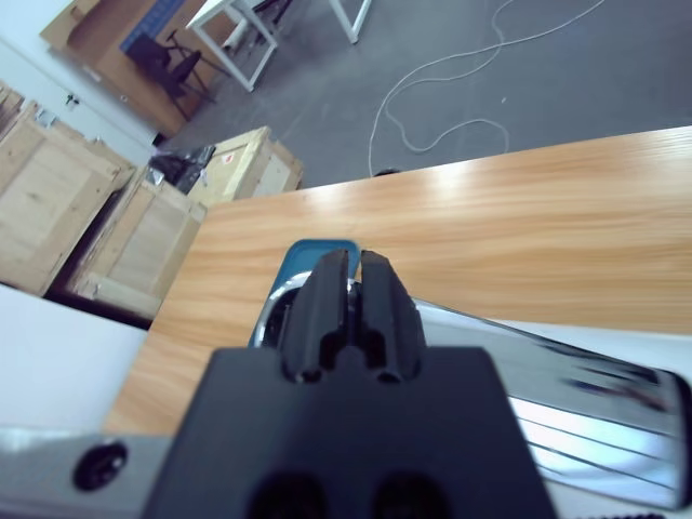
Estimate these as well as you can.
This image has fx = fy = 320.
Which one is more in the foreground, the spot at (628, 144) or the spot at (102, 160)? The spot at (628, 144).
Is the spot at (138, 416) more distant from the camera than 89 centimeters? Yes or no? No.
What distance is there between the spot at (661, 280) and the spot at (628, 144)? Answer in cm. 18.3 centimeters.
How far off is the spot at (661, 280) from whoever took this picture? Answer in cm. 31.1 centimeters.
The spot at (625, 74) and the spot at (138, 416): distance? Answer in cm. 199.1 centimeters.
